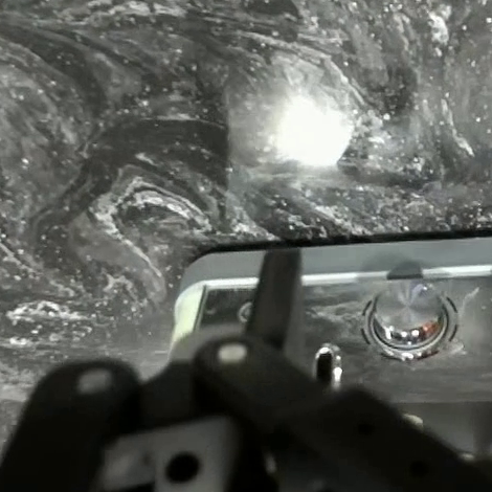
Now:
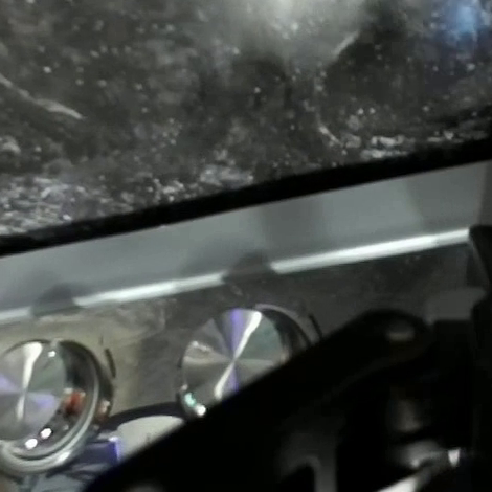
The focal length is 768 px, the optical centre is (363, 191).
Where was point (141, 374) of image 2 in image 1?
[475, 314]
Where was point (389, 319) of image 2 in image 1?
on the gripper
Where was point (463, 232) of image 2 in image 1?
out of view
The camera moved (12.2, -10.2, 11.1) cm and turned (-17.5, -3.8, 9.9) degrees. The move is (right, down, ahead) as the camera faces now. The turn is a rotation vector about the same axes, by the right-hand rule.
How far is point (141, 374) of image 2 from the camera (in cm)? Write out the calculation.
In image 1: (475, 314)
Lens distortion: small
With the camera's turn undone = (475, 314) rotated by (17.5, 3.8, -9.9) degrees = (527, 53)
Disparity in x = 527 − 141 = 386 px
Pixels from centre = 527 − 363 = 164 px
Depth = (focal length × move right − pixels from centre × move ahead) / disparity = (768 × 12.2 − 164 × 11.1) / 386 = (9369.6 − 1820.4) / 386 = 7549.2 / 386 = 19.6 cm
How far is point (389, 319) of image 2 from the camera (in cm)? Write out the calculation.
In image 1: it moves with the camera, so can't triangulate
Estimated depth ≈ 12.0 cm
